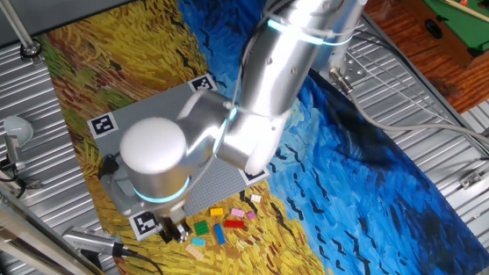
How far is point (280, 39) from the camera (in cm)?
56.7
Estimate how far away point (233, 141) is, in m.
0.633
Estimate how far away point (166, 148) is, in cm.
55.3
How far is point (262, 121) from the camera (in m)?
0.616
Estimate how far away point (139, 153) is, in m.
0.547
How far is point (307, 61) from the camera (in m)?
0.591
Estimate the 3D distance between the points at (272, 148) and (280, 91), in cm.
9.5
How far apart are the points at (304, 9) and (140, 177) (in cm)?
33.0
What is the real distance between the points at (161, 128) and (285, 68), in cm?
19.7
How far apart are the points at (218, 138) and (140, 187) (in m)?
0.143
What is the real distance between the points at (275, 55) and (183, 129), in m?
0.168
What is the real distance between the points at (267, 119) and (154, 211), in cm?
26.8
